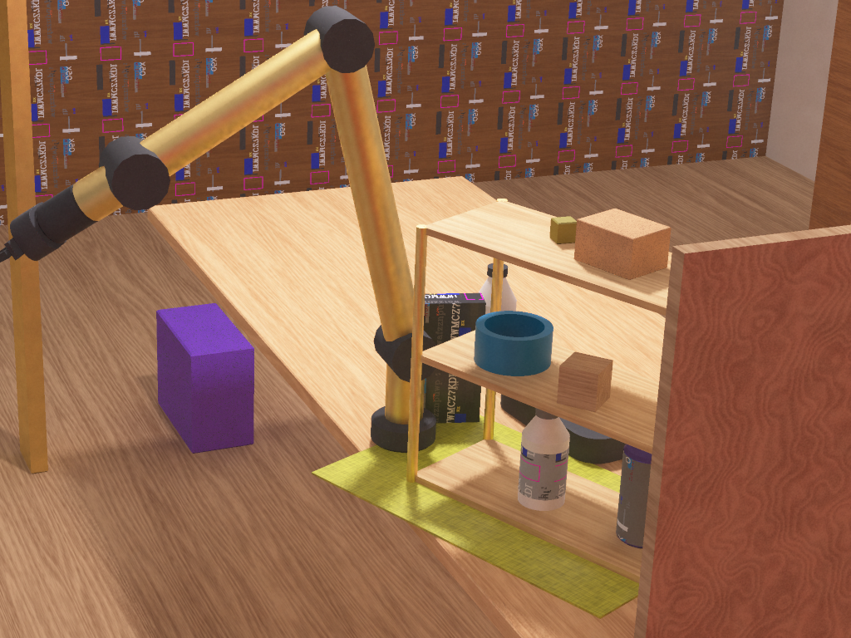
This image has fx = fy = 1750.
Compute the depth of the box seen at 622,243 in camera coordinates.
2.01m
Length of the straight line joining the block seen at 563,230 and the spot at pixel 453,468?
0.38m
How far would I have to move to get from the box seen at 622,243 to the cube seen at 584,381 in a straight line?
0.18m
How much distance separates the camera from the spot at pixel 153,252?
4.96m
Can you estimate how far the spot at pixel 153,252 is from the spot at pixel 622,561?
3.07m
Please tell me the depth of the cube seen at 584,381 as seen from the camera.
2.07m
